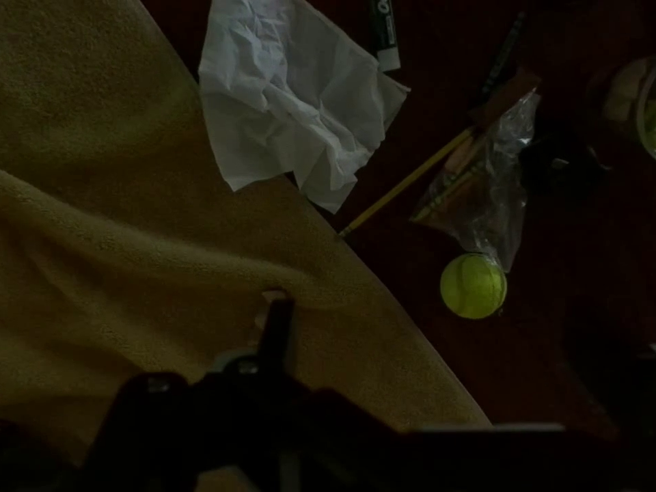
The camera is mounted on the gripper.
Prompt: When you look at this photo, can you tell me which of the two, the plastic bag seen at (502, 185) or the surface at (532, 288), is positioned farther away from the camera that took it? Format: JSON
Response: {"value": "surface at (532, 288)"}

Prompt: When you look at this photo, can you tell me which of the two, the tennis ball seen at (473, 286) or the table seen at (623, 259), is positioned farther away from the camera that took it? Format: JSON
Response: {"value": "table"}

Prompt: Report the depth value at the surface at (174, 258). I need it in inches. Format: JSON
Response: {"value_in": 18.1}

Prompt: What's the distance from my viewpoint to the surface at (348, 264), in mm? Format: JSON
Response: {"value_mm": 490}

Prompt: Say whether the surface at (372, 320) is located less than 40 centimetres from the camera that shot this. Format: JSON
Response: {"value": false}

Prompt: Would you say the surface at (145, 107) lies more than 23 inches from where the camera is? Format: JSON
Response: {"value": false}

